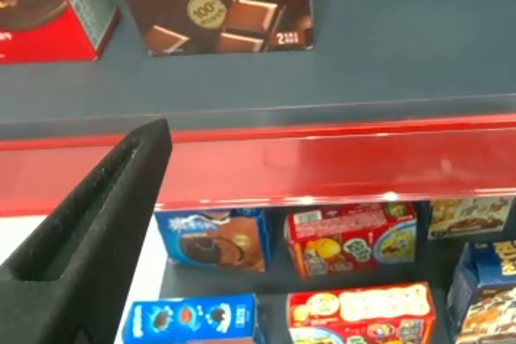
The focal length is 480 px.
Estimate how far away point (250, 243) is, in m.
0.544
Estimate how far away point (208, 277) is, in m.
0.572
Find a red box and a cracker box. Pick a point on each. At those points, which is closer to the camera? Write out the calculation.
Red box: pixel (344, 237), depth ≈ 52.5 cm
Cracker box: pixel (377, 318), depth ≈ 45.8 cm
Depths: 45.8 < 52.5
Closer: cracker box
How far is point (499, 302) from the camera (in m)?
0.428
